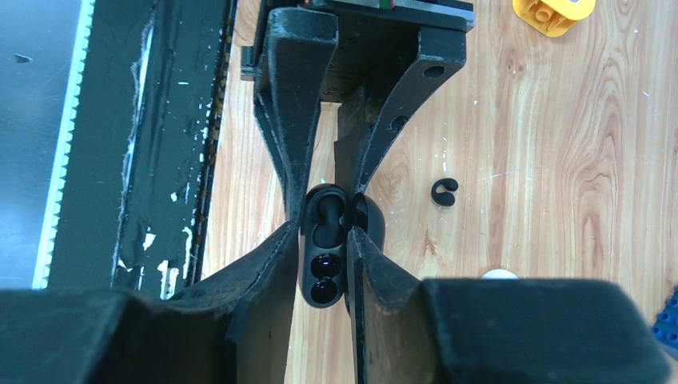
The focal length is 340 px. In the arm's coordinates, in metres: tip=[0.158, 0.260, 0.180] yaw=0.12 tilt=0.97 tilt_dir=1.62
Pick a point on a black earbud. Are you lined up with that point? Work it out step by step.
Black earbud: at (444, 198)
Spot straight below the gripper: (319, 230)
Error right in the image ~ 0.119 m
Error up in the image ~ 0.025 m
Image right, in the arm's axes = (cos(yaw), sin(yaw)) = (cos(0.12), sin(0.12)) = (0.993, 0.120)
Image up, in the arm's axes = (-sin(yaw), cos(yaw)) = (-0.120, 0.993)
Move = error right * image right + error up * image up = 0.119 * (0.993, 0.120) + 0.025 * (-0.120, 0.993) = (0.115, 0.039) m
Target = tip + move = (0.158, 0.260) + (0.115, 0.039) = (0.273, 0.299) m
Length of the move = sqrt(0.115**2 + 0.039**2) = 0.121 m
Lined up (within 0.02 m)? 0.121 >= 0.02, so no
